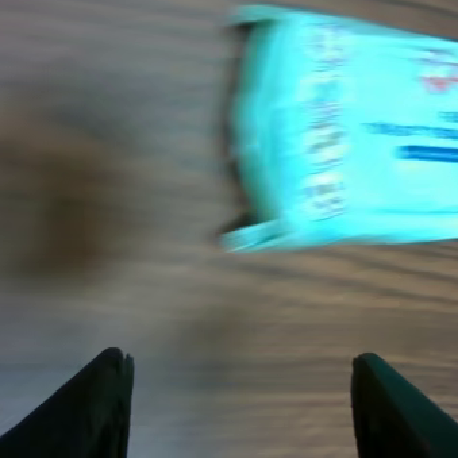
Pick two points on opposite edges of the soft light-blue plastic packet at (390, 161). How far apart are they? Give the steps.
Actual size ≈ 6.9 cm
Opposite edges: (389, 242), (394, 30)
Size in pixels = √((394 − 389)² + (242 − 30)²) = 212 px
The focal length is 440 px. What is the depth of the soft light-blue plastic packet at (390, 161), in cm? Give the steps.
Distance = focal length × actual size ÷ size in pixels = 440 × 6.9 ÷ 212 = 14.3 cm
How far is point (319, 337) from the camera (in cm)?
16.4
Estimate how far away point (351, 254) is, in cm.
16.6
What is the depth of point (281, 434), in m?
0.161
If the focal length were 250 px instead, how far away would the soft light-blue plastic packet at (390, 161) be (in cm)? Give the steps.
Distance = focal length × actual size ÷ size in pixels = 250 × 6.9 ÷ 212 = 8.1 cm
